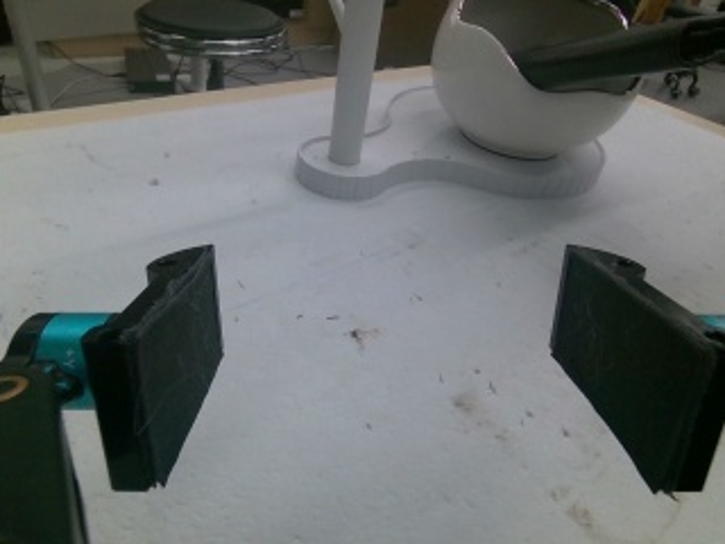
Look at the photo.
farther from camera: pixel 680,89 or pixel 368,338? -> pixel 680,89
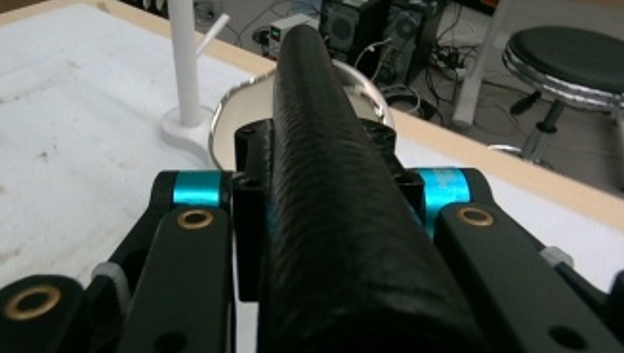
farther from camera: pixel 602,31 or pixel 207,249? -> pixel 602,31
